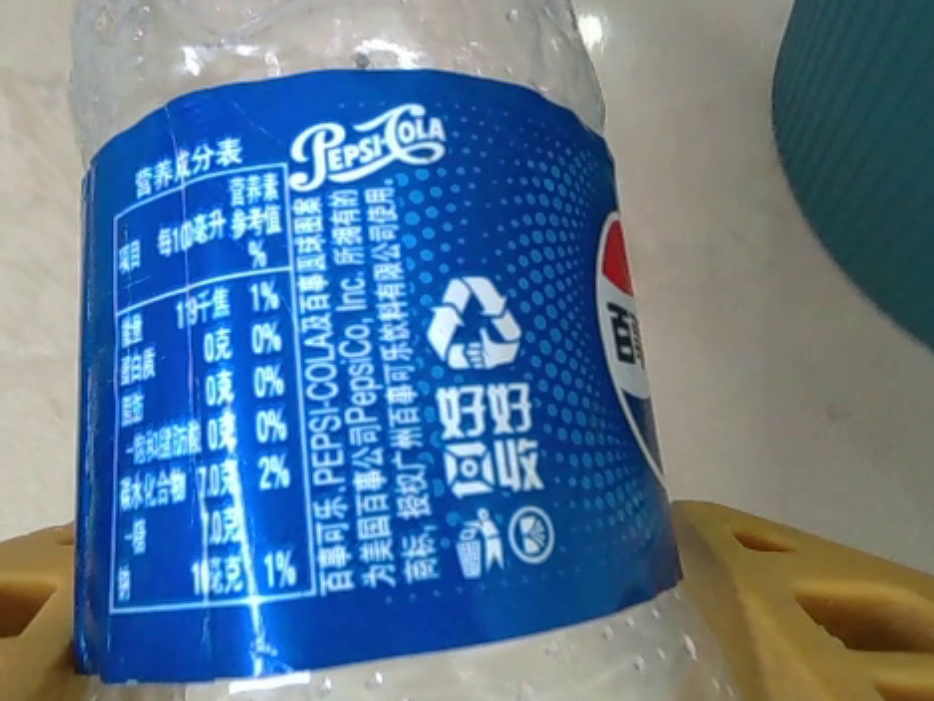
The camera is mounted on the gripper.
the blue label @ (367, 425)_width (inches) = 1.9
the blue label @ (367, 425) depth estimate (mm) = 56
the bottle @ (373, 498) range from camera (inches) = 2.1
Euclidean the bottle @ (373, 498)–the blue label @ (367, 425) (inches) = 0.2
